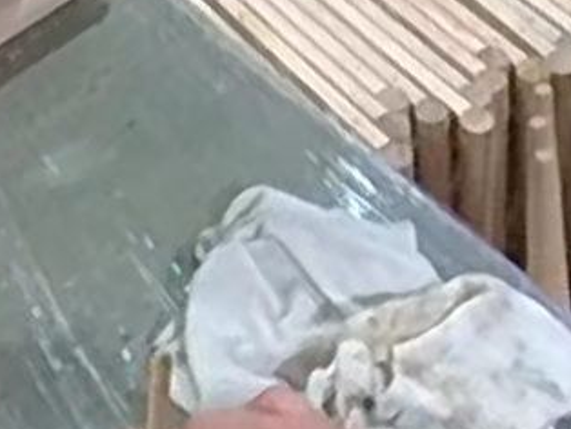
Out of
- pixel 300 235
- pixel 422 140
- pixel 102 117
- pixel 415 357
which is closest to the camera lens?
pixel 415 357

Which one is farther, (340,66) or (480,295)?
(340,66)

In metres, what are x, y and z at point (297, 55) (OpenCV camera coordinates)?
(0.014, -0.184, 1.535)

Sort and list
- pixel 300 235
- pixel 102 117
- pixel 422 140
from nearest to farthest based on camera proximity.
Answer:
pixel 300 235
pixel 102 117
pixel 422 140

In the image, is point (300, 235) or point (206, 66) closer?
point (300, 235)

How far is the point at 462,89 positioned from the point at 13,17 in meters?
0.82

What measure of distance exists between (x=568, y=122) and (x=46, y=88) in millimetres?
796

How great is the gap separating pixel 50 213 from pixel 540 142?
0.47m

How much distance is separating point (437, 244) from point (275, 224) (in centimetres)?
10.9

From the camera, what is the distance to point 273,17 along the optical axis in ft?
5.22

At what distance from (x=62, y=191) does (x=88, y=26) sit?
0.564 feet

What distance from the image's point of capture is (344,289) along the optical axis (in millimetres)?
722

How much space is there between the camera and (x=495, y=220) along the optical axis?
153.0 centimetres

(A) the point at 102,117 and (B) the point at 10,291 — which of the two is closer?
(B) the point at 10,291

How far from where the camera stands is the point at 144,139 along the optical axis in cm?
83.9

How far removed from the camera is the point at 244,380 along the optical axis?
26.81 inches

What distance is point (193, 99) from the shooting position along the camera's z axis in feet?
2.86

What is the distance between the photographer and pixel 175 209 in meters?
0.79

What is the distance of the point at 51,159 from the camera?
2.660 ft

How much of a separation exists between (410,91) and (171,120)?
709 millimetres

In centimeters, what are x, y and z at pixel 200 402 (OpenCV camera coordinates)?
(-4.3, 9.4, 67.3)

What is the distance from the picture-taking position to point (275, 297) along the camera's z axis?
2.341ft

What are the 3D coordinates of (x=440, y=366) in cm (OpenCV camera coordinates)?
(7.6, 7.4, 66.2)
